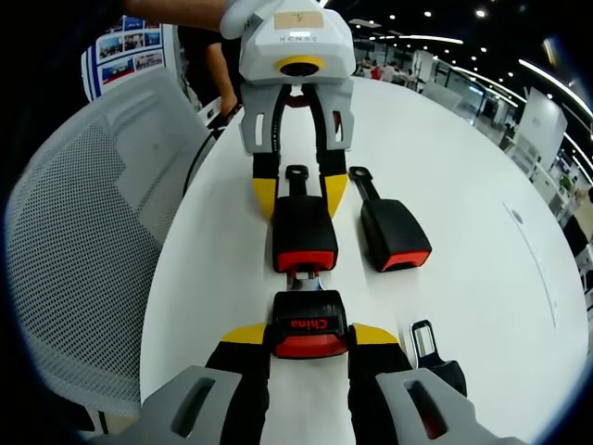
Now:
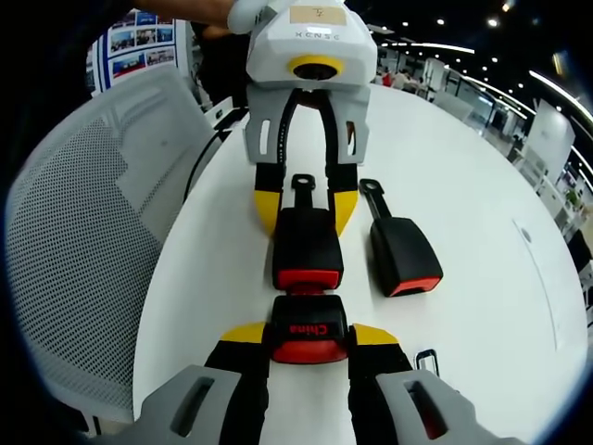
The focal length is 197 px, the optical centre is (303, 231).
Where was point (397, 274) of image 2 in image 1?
[388, 250]
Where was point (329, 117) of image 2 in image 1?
[317, 108]
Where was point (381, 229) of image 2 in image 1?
[370, 210]
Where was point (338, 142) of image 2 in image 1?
[326, 130]
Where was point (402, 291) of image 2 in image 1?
[393, 265]
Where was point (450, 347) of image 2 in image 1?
[444, 320]
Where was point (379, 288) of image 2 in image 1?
[371, 264]
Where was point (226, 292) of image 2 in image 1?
[228, 275]
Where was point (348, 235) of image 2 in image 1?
[340, 216]
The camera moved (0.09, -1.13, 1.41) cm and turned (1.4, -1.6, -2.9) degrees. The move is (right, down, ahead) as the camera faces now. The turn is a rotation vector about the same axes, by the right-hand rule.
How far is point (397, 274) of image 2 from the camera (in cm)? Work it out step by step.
Same point in image 1: (388, 250)
Lens distortion: too large to triangulate
Depth by eye ≈ 14.0 cm
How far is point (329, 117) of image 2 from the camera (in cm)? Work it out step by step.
Same point in image 1: (317, 108)
Lens distortion: too large to triangulate
Depth by eye ≈ 14.3 cm
